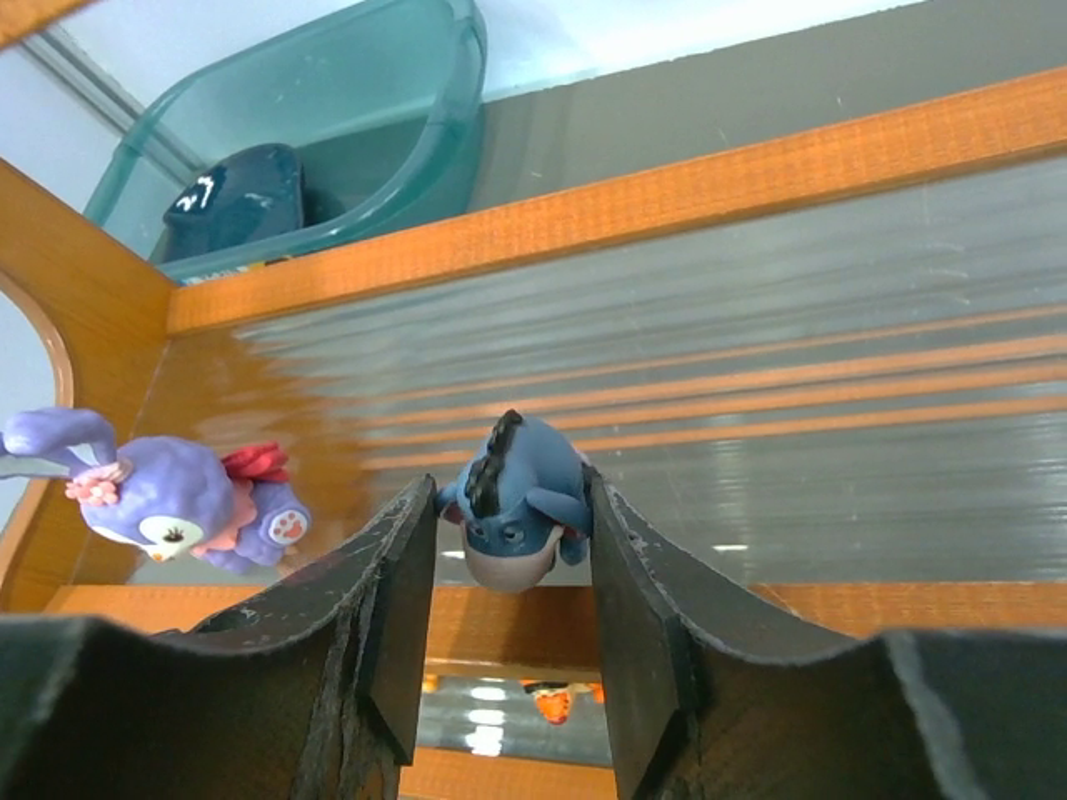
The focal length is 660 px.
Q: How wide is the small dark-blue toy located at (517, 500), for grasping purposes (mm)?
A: 32 millimeters
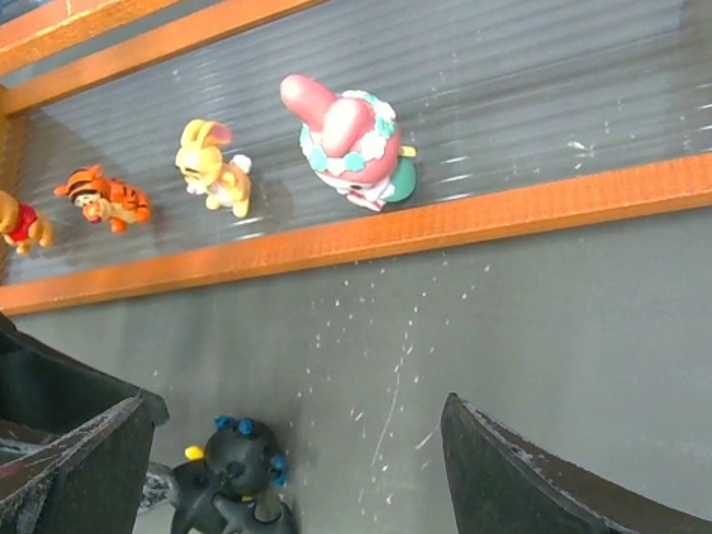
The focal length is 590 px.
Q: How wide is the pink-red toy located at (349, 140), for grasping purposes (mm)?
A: 41 millimeters
